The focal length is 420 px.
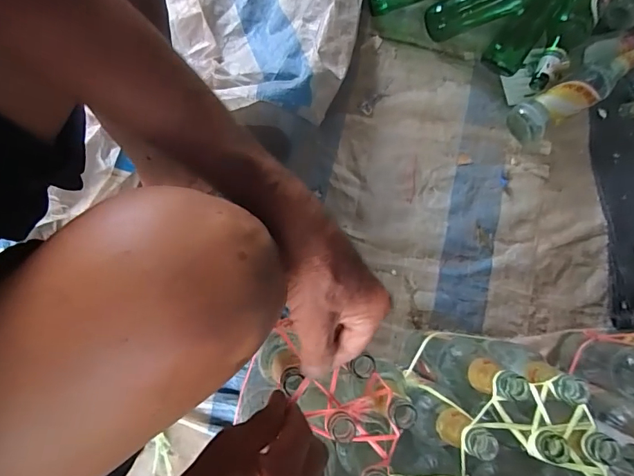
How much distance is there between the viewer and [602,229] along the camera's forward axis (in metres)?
0.80

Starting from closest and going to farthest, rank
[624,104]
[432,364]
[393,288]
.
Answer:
[432,364] → [393,288] → [624,104]

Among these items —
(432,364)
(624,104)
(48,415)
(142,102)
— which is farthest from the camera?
(624,104)

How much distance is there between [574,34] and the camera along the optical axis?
76.8cm

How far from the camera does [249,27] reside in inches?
32.35

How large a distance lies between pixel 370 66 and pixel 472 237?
0.38 metres

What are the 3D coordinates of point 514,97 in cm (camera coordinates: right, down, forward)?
(38.2, -27.5, 83.6)

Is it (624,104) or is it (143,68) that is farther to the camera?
(624,104)

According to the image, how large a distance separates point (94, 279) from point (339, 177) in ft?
2.06

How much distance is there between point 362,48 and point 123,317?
0.79m

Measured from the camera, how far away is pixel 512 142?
32.32 inches

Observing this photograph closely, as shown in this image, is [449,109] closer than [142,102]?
No

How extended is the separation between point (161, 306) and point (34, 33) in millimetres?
165

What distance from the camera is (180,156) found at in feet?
0.88

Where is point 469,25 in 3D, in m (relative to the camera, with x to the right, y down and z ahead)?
(0.285, -0.403, 0.802)

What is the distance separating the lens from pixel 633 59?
31.41 inches

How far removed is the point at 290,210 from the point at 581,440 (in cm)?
41.9

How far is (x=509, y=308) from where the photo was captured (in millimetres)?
744

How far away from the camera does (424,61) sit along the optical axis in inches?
33.10

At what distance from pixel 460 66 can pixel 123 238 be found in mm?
832

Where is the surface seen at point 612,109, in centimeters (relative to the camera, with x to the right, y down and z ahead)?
(56.6, -24.9, 84.4)

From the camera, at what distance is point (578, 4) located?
819 millimetres

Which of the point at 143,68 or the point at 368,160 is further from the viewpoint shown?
the point at 368,160
